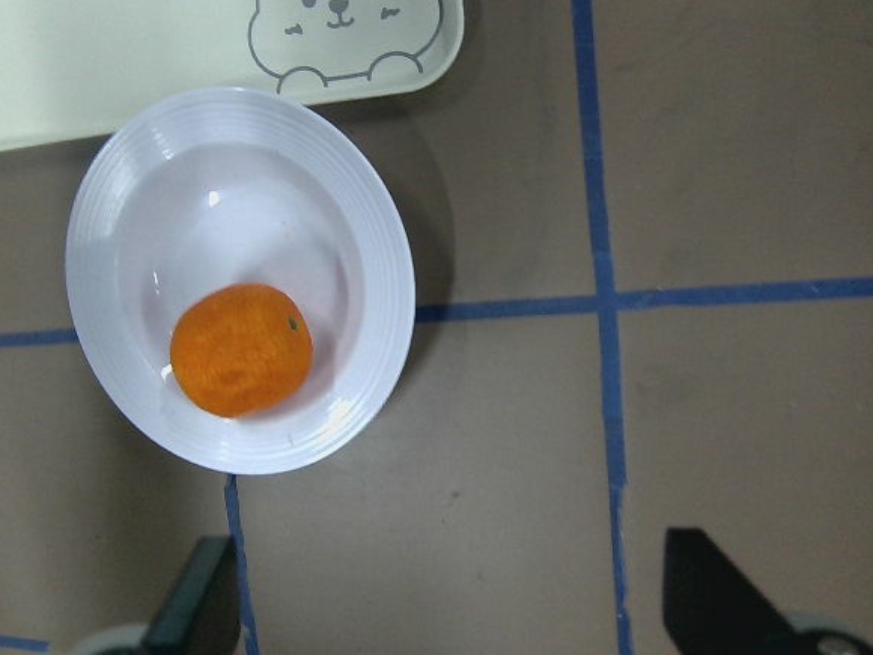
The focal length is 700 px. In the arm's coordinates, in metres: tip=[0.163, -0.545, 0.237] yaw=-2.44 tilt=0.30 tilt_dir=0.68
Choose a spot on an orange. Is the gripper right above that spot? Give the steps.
Orange: pixel (243, 347)
Spot straight below the gripper: (546, 361)
Error right in the picture ≈ -0.149 m
Error up in the picture ≈ 0.014 m
Picture right, in the arm's axes = (cos(yaw), sin(yaw)) = (cos(-2.44), sin(-2.44)) = (-0.764, -0.645)
Picture up, in the arm's axes = (-sin(yaw), cos(yaw)) = (0.645, -0.764)
Move = error right * picture right + error up * picture up = -0.149 * (-0.764, -0.645) + 0.014 * (0.645, -0.764) = (0.123, 0.085) m
New position = tip + move = (0.163, -0.545) + (0.123, 0.085) = (0.286, -0.460) m
Length of the move = sqrt(0.123^2 + 0.085^2) = 0.150 m
Lined up (within 0.02 m)? 0.150 >= 0.02, so no
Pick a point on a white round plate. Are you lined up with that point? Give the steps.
White round plate: pixel (226, 187)
Spot straight below the gripper: (546, 361)
Error right in the picture ≈ -0.185 m
Error up in the picture ≈ 0.102 m
Picture right, in the arm's axes = (cos(yaw), sin(yaw)) = (cos(-2.44), sin(-2.44)) = (-0.764, -0.645)
Picture up, in the arm's axes = (-sin(yaw), cos(yaw)) = (0.645, -0.764)
Move = error right * picture right + error up * picture up = -0.185 * (-0.764, -0.645) + 0.102 * (0.645, -0.764) = (0.207, 0.041) m
New position = tip + move = (0.163, -0.545) + (0.207, 0.041) = (0.370, -0.504) m
Length of the move = sqrt(0.207^2 + 0.041^2) = 0.211 m
Lined up (within 0.02 m)? 0.211 >= 0.02, so no
